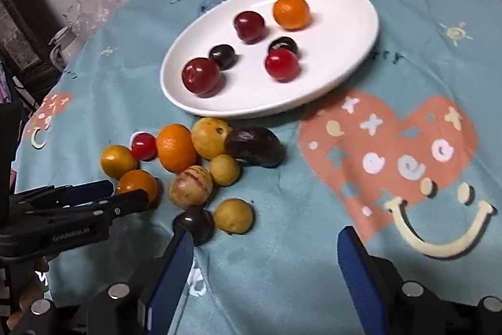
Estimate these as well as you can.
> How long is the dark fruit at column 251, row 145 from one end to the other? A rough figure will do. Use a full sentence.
The estimated length of the dark fruit at column 251, row 145 is 48 millimetres.
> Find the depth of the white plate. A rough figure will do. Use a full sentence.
In camera coordinates, the white plate has a depth of 299 millimetres.
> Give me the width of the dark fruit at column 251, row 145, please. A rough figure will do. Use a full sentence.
To fit around the dark fruit at column 251, row 145, the fingers should spread 31 millimetres.
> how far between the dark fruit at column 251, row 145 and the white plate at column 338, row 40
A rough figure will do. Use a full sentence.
The dark fruit at column 251, row 145 and the white plate at column 338, row 40 sit about 170 millimetres from each other.
